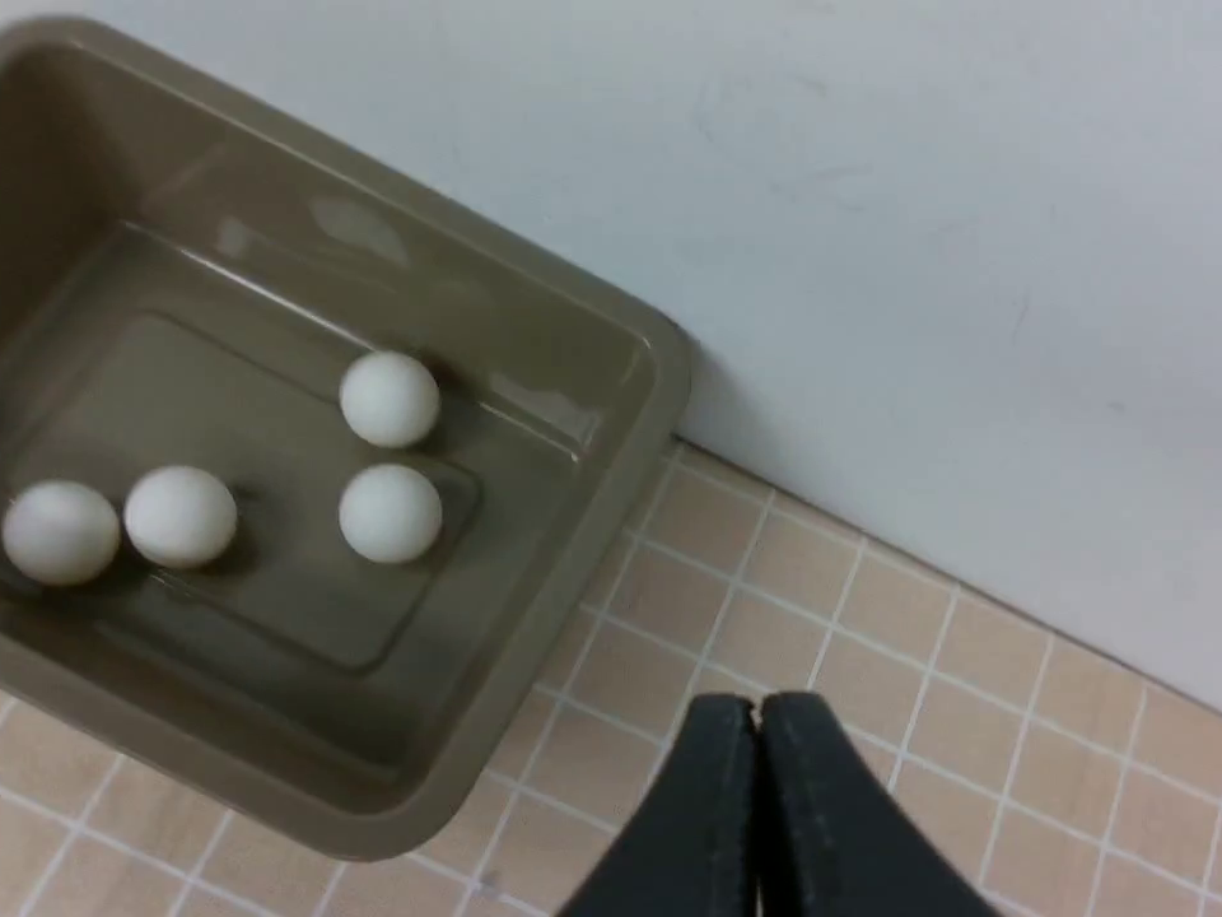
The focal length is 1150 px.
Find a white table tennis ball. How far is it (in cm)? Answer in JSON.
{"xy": [391, 513], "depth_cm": 44.4}
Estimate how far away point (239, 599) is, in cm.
46.8
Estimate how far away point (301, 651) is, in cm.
46.3
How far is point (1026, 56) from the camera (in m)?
0.269
